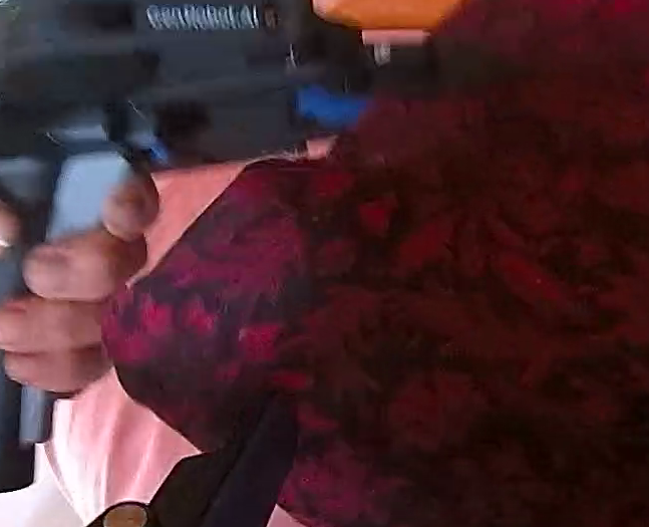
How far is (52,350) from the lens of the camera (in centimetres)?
18.0

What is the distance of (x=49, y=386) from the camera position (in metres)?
0.181

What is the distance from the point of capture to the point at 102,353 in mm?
186

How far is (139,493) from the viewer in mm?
374

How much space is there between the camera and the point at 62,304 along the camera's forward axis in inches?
6.92

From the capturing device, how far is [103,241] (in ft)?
0.555

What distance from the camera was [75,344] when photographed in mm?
179

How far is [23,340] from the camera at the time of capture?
0.173 meters

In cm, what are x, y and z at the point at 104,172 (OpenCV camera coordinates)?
(-6.5, -2.5, 17.3)

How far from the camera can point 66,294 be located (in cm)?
17.0
